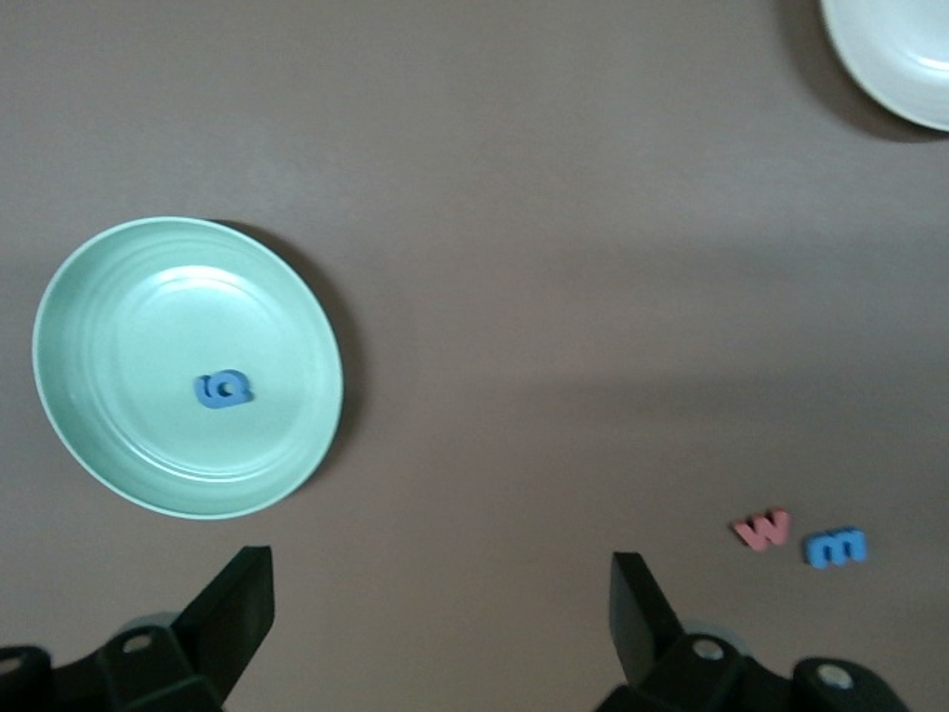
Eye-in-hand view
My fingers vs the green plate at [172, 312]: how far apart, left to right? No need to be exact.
From here, 19 cm left.
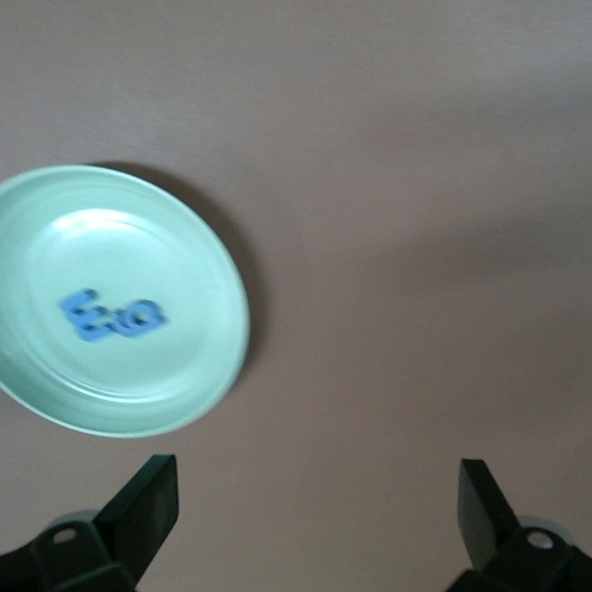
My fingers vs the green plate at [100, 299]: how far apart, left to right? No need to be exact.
From here, 17 cm left.
